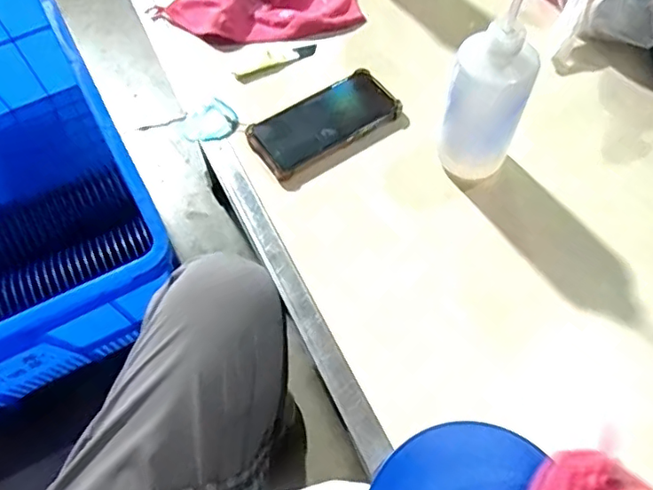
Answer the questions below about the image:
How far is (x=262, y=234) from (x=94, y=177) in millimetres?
468

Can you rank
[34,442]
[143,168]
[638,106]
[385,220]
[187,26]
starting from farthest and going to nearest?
[143,168]
[34,442]
[187,26]
[638,106]
[385,220]

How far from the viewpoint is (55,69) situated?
1.09 m

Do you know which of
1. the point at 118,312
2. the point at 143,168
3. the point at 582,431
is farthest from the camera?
the point at 143,168

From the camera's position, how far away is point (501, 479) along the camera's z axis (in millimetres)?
432

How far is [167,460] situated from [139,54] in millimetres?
1167

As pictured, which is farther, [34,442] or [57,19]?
[34,442]

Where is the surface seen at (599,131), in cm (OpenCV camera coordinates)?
(29.5, -12.2, 61.9)

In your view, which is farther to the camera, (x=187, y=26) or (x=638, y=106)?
(x=187, y=26)

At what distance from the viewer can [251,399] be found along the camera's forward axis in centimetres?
49.9

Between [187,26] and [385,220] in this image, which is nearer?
[385,220]

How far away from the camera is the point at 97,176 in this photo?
90.9 centimetres

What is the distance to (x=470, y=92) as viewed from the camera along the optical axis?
0.51 m

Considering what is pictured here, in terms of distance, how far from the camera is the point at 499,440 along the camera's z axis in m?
0.44

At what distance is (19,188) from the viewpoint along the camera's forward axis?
3.587 feet

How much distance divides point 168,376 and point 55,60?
2.739 feet

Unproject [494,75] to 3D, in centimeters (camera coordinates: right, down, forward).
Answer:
(14.4, -14.6, 49.1)

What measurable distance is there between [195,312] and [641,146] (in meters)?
0.49

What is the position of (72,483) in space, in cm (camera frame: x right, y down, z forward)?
(-20.6, 19.3, 46.9)

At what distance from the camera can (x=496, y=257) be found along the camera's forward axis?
0.55 m

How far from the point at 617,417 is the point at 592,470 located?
13.1cm

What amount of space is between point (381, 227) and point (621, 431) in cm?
27.2

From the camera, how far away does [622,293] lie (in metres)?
0.53
